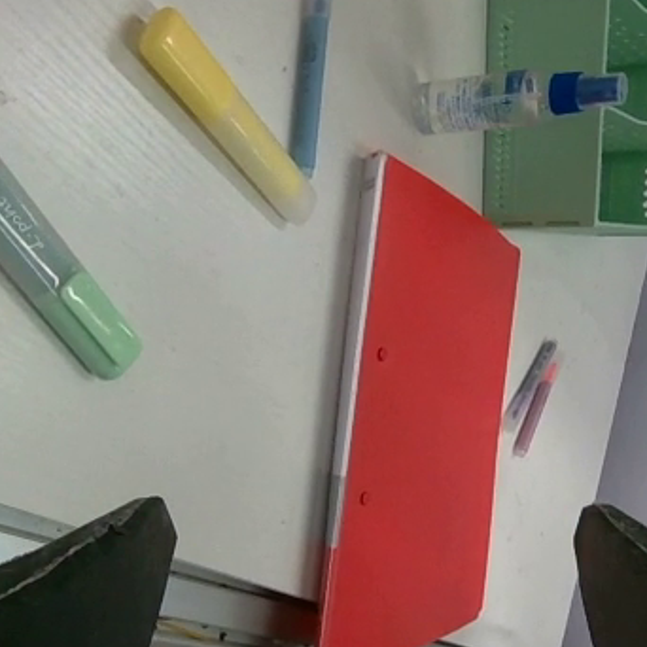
**How far must the end effector move forward until its tips are level with the highlighter at (174, 52)?**
About 221 mm

**Which way is the highlighter at (174, 52), left or right of the gripper jaws?**
Left

**How far left/right must the TCP travel to sit in line with the red folder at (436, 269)?**
28 mm to the right

**What is the forward (approach-axis) distance from the jaw tips to the red folder?**
About 313 mm

